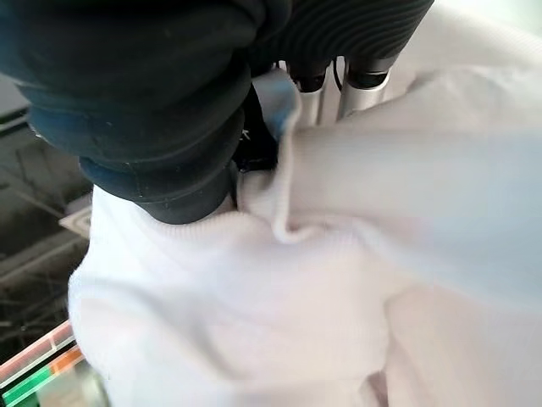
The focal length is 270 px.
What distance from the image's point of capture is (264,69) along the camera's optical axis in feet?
0.335

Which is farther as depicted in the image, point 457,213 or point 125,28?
point 457,213

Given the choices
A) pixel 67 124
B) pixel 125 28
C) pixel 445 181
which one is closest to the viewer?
pixel 125 28

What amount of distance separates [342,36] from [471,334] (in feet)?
0.370

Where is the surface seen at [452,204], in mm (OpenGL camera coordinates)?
(71, 4, -98)

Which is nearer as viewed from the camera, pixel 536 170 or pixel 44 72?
pixel 44 72

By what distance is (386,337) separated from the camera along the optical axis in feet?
0.309

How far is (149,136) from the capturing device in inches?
2.47

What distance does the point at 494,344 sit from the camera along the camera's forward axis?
0.321 feet

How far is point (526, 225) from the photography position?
9.4cm

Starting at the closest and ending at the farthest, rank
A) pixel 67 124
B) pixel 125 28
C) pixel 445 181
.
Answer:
pixel 125 28 < pixel 67 124 < pixel 445 181

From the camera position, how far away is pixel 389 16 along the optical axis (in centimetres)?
6.3

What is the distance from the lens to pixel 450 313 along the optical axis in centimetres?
10.1

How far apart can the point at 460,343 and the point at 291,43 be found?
0.120 m

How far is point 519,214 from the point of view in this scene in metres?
0.094

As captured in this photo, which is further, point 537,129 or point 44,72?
point 537,129

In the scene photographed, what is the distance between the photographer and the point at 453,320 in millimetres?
101

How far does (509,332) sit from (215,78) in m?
0.134

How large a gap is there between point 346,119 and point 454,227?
0.065 m

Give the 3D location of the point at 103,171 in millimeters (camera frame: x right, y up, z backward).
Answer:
(-35, 10, -61)

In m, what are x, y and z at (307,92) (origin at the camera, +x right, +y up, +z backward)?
(0.018, 0.046, -0.098)
